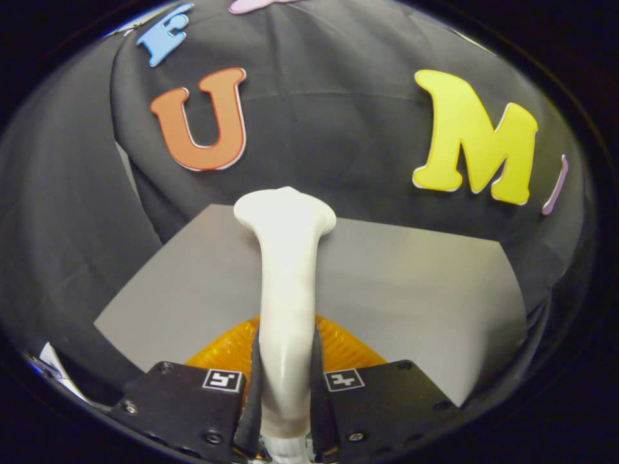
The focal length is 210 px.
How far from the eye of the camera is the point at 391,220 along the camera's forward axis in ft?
1.347

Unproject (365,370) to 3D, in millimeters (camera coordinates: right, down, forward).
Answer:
(25, 65, 64)

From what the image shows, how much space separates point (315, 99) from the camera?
0.284 m

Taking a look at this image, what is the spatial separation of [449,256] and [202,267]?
0.851ft

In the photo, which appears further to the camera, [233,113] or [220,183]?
[220,183]

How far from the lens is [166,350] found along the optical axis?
0.329ft

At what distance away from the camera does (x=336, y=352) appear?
89mm

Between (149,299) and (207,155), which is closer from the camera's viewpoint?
(149,299)

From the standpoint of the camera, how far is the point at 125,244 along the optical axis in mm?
434

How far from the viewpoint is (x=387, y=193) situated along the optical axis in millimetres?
374

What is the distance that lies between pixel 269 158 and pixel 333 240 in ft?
0.820

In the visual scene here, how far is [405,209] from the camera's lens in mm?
387

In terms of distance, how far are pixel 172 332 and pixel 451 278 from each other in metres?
0.255

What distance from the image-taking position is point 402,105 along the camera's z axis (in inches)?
10.19

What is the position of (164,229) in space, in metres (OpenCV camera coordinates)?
(-0.456, -0.010, 0.543)

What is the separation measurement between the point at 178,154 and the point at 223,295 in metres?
0.422

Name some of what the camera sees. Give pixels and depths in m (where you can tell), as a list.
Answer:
- flat grey board (419, 290): 0.159 m
- steamer (286, 276)

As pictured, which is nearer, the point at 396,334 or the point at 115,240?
the point at 396,334
